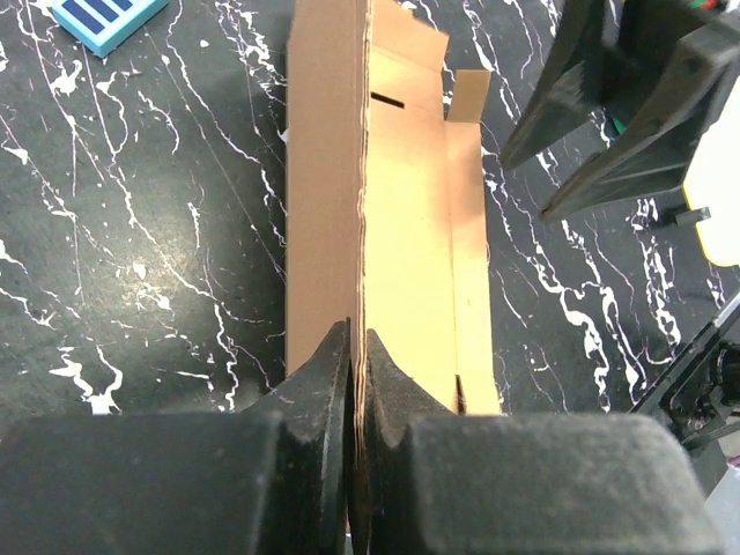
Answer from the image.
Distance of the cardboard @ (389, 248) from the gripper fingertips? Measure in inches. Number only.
6.7
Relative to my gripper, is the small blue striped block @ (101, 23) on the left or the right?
left
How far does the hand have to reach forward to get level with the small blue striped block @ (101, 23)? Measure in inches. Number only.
7.1
